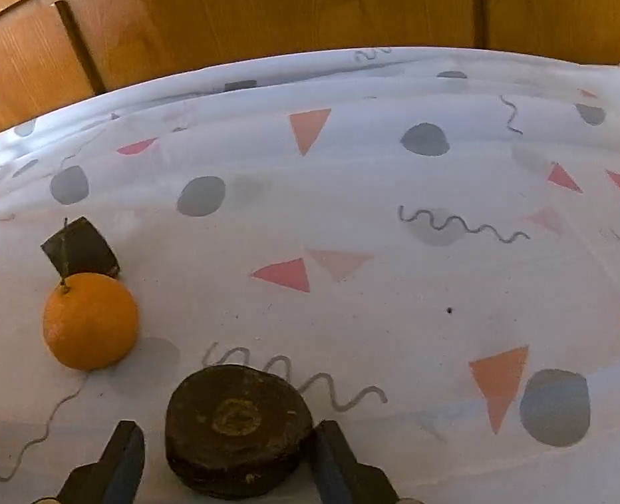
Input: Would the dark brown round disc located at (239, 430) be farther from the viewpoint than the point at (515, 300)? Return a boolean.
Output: false
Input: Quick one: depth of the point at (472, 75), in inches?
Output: 12.6 in
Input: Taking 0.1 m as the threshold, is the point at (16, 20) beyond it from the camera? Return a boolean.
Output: true
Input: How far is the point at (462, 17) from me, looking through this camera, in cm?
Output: 33.4 cm
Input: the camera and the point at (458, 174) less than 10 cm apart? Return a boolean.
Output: false
